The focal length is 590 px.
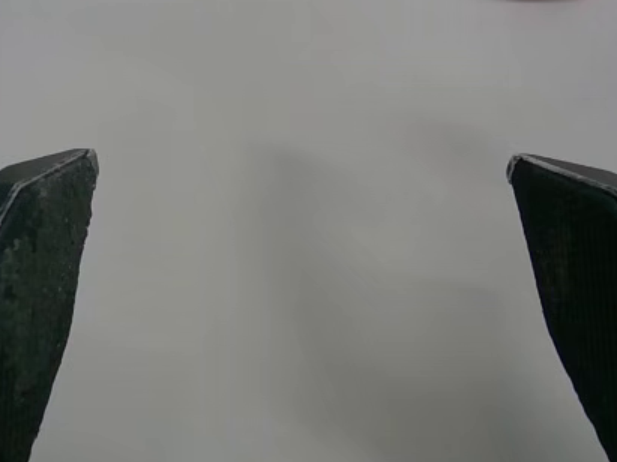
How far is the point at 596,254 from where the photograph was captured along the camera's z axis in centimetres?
7.4

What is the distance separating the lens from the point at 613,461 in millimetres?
72

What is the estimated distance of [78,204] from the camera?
0.09m

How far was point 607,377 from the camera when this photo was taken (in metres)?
0.07

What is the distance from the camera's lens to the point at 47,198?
7.4 centimetres

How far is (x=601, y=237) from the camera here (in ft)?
0.24

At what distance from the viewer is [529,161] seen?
95 millimetres

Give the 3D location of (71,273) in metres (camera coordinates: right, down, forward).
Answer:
(-0.034, 0.006, 0.083)

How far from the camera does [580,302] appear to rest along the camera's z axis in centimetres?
7.9

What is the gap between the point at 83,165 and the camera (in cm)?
9.2
